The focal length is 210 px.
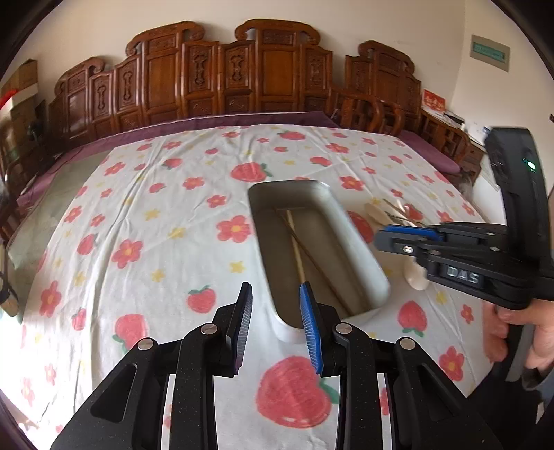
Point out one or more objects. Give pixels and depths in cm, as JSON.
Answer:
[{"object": "pale chopstick", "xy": [296, 248], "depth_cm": 28.9}, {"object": "grey metal tray", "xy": [360, 249], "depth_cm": 24.0}, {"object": "darker brown chopstick", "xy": [319, 268], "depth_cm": 26.8}]

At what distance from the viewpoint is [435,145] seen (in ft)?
3.697

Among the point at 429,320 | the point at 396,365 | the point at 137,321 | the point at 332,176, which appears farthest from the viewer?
the point at 332,176

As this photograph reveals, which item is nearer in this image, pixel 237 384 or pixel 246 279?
pixel 237 384

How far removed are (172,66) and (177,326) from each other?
1372 mm

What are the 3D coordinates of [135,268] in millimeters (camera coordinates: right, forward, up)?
(-194, 245, -45)

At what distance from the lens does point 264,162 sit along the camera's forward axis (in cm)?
45.0

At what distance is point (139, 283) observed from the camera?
0.231m

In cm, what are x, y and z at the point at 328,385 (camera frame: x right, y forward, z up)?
(5.2, 17.1, -15.0)

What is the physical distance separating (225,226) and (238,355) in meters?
0.248

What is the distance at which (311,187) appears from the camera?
31.5 centimetres

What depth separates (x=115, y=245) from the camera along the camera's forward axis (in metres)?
0.266

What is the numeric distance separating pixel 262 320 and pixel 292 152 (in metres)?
0.410

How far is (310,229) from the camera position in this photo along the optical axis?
314 mm

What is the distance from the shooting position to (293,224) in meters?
0.319

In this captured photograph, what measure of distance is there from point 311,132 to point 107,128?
131.3 cm

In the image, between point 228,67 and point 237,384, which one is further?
point 228,67

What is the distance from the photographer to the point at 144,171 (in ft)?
1.353
